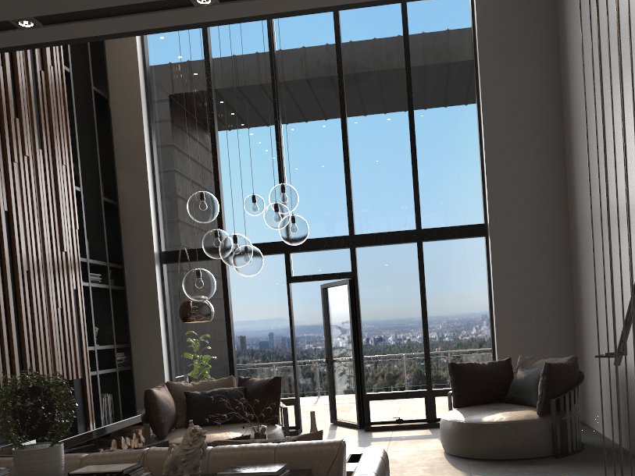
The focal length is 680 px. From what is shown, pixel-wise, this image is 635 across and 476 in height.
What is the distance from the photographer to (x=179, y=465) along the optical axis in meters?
2.90

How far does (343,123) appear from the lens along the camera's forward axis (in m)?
9.06

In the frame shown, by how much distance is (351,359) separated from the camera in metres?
8.91

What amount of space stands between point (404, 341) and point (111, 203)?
413 cm

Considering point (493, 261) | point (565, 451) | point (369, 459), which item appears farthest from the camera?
point (493, 261)

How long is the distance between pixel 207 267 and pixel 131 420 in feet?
7.51

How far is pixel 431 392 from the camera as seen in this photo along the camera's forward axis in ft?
27.8

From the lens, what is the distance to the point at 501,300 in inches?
328

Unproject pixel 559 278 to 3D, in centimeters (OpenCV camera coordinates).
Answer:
(295, 49, 825)

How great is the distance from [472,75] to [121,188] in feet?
15.4

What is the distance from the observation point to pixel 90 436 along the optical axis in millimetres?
6979

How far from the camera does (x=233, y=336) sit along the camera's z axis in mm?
9058

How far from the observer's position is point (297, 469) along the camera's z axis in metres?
3.07

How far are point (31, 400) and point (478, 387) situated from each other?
4.63 m

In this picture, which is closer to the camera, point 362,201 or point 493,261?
point 493,261

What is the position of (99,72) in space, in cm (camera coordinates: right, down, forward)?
(-279, -208, 943)

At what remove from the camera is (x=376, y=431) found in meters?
8.32

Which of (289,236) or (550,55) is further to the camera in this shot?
(550,55)

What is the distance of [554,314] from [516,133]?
2.24 meters

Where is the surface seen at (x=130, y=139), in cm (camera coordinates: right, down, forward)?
(-241, -124, 931)

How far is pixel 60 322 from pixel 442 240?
463 cm

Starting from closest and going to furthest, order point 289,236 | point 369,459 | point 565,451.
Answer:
point 369,459 → point 289,236 → point 565,451

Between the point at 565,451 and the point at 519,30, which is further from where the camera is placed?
the point at 519,30
